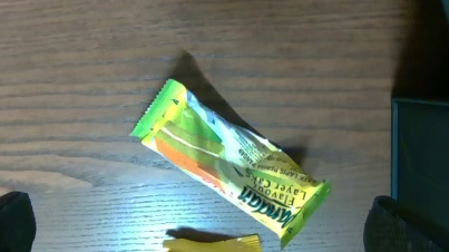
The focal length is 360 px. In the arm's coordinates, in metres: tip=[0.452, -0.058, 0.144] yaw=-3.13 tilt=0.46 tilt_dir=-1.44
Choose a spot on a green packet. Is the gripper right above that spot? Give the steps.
Green packet: pixel (230, 158)
Where the gripper would land: (208, 140)
Gap right in the picture ≈ 0.014 m
Gap up in the picture ≈ -0.012 m
Picture right, in the arm's axes = (cos(yaw), sin(yaw)) = (cos(-3.13), sin(-3.13)) = (-1.000, -0.012)
Picture up, in the arm's axes = (-sin(yaw), cos(yaw)) = (0.012, -1.000)
Move = gap right × picture right + gap up × picture up = 0.014 × (-1.000, -0.012) + (-0.012) × (0.012, -1.000) = (-0.014, 0.012) m
New position = tip + move = (0.452, -0.058) + (-0.014, 0.012) = (0.438, -0.046) m
Length of the move = √((-0.014)² + 0.012²) = 0.018 m
Lined up (within 0.02 m)? 0.018 < 0.02, so yes
